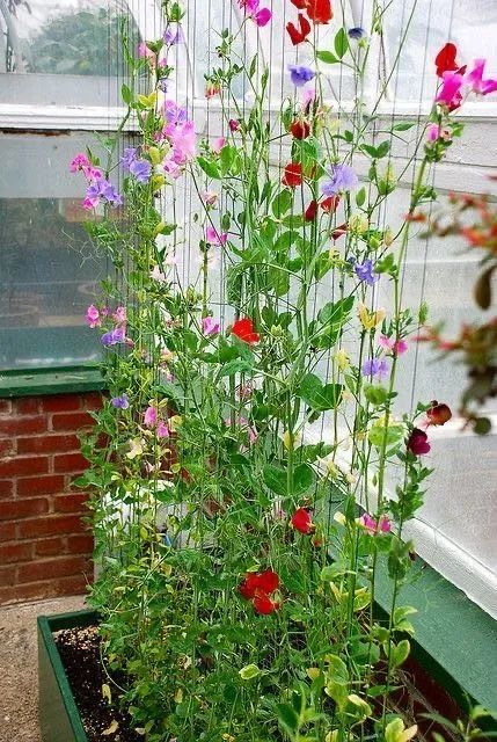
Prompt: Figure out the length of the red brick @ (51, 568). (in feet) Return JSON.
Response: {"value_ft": 0.7}

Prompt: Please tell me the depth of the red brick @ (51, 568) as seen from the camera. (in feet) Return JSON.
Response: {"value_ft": 12.9}

